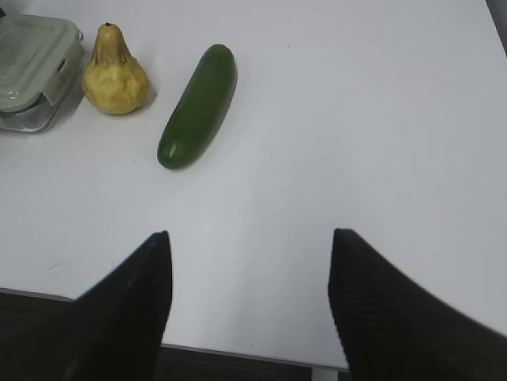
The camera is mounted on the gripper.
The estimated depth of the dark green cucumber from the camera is 40.4 centimetres.
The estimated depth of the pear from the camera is 40.0 centimetres.
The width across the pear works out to 6.2 centimetres.
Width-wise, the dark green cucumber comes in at 4.9 centimetres.
